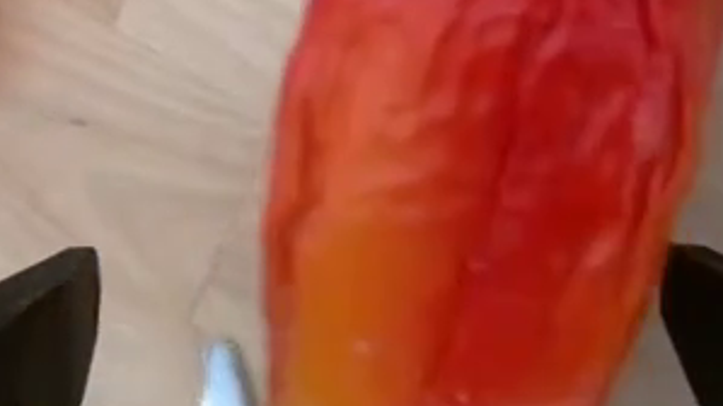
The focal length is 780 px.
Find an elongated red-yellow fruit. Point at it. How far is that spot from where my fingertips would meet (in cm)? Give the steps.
Where the fingertips would meet: pixel (379, 275), depth ≈ 10.9 cm
Elongated red-yellow fruit: pixel (501, 76), depth ≈ 8.2 cm
Forward = object depth - fingertip depth = 8.2 - 10.9 = -2.7 cm
Right of the fingertips ≈ 1.0 cm
Down from the fingertips ≈ -2.6 cm
Total distance = sqrt(forward^2 + right^2 + down^2) = sqrt((-2.7)^2 + 1.0^2 + (-2.6)^2) = 3.9 cm
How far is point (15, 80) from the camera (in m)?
0.19
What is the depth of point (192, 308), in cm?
16.6
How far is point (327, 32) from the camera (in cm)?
9.5
